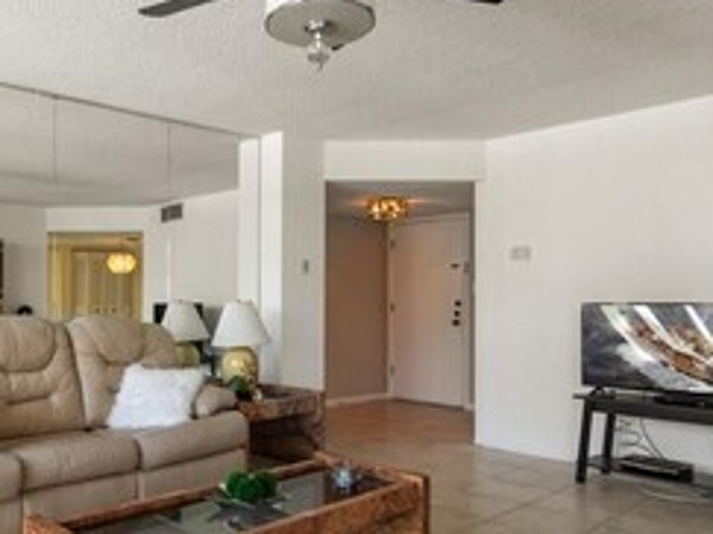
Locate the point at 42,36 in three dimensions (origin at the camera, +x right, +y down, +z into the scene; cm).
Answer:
(-153, -111, 295)

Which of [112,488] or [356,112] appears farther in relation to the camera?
[356,112]

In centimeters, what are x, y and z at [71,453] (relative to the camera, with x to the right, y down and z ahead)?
(-137, 88, 294)

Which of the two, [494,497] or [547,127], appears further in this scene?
[547,127]

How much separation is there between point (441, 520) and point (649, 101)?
2.97m

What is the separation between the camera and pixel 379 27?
3.19 m

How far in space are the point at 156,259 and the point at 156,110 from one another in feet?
6.78

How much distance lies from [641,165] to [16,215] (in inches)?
186

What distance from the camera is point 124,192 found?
5663 mm

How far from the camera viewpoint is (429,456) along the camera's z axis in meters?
5.27

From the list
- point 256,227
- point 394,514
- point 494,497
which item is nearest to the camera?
point 394,514

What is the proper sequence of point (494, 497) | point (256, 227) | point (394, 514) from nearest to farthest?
point (394, 514) < point (494, 497) < point (256, 227)

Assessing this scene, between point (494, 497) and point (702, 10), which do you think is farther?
point (494, 497)

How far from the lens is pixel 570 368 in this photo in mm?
5239

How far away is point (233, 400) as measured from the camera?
3.99m

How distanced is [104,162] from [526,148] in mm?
3266

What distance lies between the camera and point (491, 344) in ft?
18.4

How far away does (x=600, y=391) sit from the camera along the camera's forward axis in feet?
15.4

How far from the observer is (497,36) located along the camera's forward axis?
11.2 feet

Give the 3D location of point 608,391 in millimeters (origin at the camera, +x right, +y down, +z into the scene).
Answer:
(1529, 797, 4671)

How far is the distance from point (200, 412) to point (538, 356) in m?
2.77

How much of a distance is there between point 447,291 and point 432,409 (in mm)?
1316

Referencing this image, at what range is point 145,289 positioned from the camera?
19.5 ft
